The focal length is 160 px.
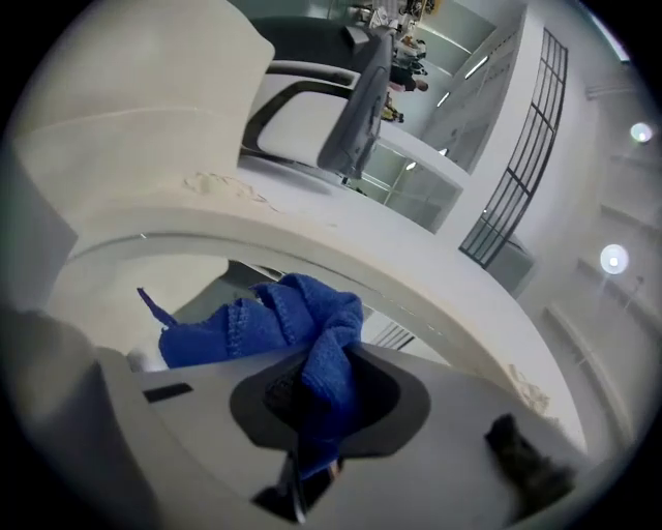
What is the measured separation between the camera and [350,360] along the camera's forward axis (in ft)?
0.28

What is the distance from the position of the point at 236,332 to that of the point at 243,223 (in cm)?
13.2

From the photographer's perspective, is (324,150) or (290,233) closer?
(290,233)

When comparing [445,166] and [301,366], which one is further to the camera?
[445,166]

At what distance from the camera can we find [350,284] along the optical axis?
215mm

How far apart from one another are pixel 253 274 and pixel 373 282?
75.4cm

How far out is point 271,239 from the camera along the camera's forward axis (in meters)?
0.19

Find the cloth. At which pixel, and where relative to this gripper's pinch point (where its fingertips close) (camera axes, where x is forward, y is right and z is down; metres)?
(295, 316), offset (0.000, -0.020, -0.017)

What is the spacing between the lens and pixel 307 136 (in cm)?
49.3

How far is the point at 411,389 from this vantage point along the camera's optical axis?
0.163ft

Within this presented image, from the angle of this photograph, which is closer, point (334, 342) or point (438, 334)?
point (334, 342)

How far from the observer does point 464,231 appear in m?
1.96

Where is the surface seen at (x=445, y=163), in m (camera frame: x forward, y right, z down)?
(1.603, 1.488, -1.371)

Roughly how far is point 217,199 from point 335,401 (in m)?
0.25

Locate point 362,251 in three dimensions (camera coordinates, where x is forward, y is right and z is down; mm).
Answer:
(215, 41, -21)

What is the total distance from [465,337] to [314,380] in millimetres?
222

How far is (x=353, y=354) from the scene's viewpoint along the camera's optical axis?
0.08m

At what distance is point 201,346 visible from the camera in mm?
83
